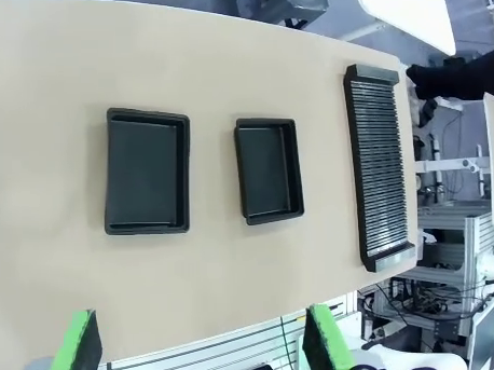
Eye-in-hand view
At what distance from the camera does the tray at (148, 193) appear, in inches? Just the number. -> 24.5
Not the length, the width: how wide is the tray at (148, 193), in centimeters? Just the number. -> 12.8
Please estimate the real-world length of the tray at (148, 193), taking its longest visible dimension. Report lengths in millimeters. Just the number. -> 188
